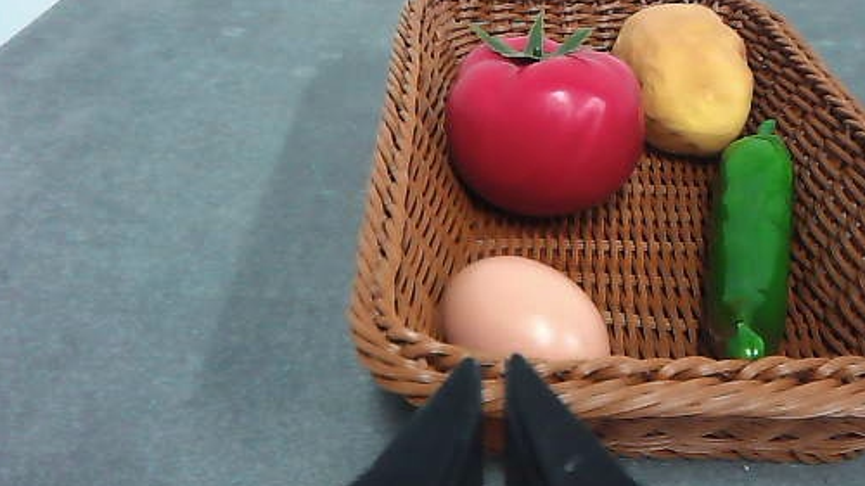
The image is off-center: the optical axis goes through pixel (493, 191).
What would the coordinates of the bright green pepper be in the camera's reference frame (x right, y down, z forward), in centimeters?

[10.0, 0.5, 30.6]

